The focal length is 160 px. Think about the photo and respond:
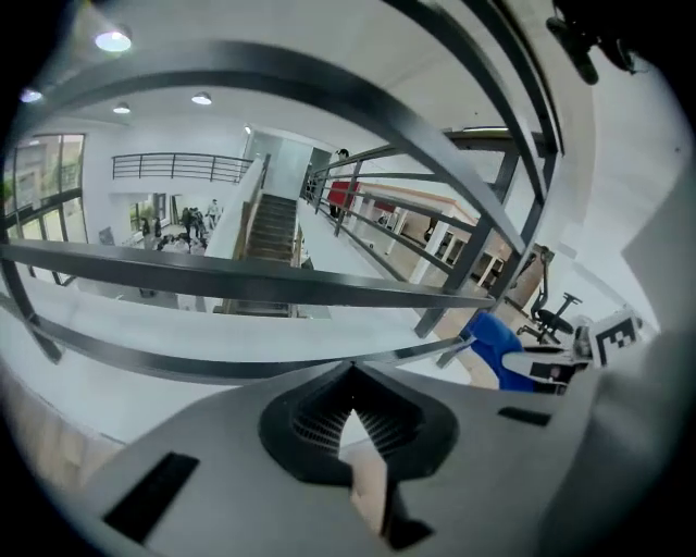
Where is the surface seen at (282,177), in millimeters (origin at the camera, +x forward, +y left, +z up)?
(5860, 2853, 4202)

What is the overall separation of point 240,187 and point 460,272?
12.667 ft

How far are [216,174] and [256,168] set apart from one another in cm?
184.4

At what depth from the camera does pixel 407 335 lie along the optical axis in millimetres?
674

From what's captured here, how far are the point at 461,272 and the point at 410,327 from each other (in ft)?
1.117

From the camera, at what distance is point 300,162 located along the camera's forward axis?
5.852m

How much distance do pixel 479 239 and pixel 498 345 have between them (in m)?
0.448

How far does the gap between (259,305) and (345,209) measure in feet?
9.737

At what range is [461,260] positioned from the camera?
54.1 cm

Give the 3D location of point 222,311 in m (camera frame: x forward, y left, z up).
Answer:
(2.195, 2.051, -0.518)

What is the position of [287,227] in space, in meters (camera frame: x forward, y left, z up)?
(4.524, 1.867, 1.511)

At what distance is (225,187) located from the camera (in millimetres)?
4100

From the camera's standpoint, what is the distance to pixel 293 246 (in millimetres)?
4367

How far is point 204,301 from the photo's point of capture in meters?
1.918

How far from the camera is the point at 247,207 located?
3.315 meters

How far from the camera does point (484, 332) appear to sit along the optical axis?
0.207 meters

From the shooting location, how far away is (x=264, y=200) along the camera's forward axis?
14.899 feet
